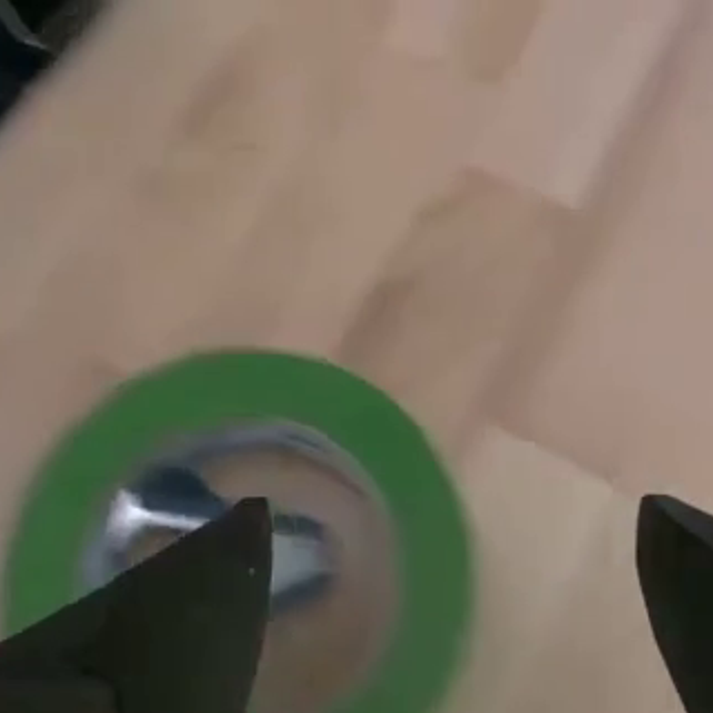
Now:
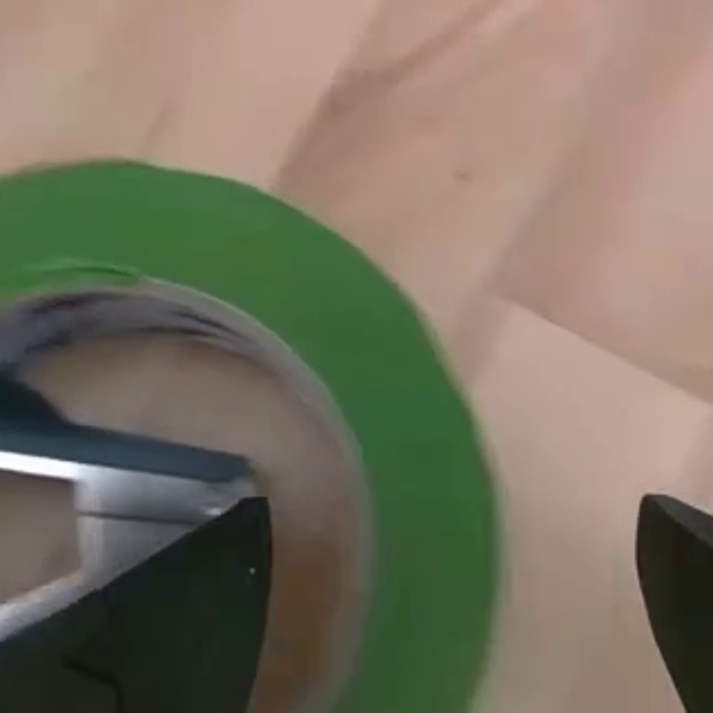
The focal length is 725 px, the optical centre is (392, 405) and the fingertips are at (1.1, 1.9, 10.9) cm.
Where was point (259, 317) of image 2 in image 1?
[328, 435]
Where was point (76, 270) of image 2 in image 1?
[224, 412]
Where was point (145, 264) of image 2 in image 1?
[263, 408]
